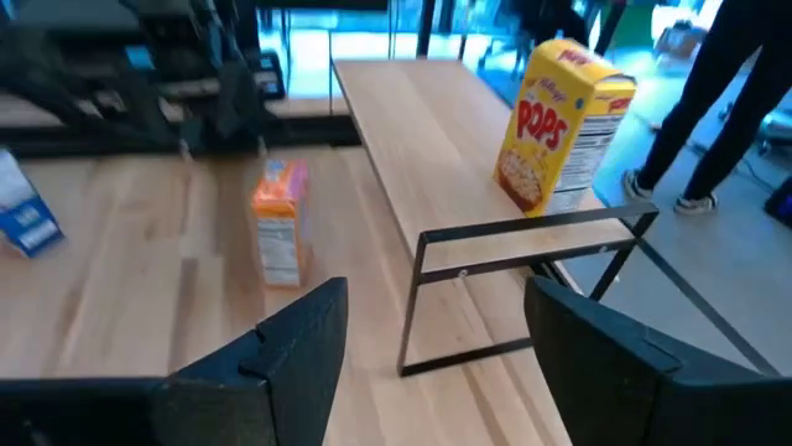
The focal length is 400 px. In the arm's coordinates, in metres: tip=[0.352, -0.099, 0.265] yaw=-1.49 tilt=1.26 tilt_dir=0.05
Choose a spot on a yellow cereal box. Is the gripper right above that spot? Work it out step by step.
Yellow cereal box: pixel (576, 92)
Where the gripper would land: below the picture
Error right in the picture ≈ 0.108 m
Error up in the picture ≈ 0.200 m
Picture right, in the arm's axes = (cos(yaw), sin(yaw)) = (cos(-1.49), sin(-1.49)) = (0.081, -0.997)
Picture up, in the arm's axes = (-sin(yaw), cos(yaw)) = (0.997, 0.081)
Move = error right × picture right + error up × picture up = 0.108 × (0.081, -0.997) + 0.200 × (0.997, 0.081) = (0.208, -0.091) m
Target = tip + move = (0.352, -0.099) + (0.208, -0.091) = (0.560, -0.190) m
Length of the move = √(0.208² + (-0.091)²) = 0.227 m
Lined up (within 0.02 m)? 0.227 ≥ 0.02, so no
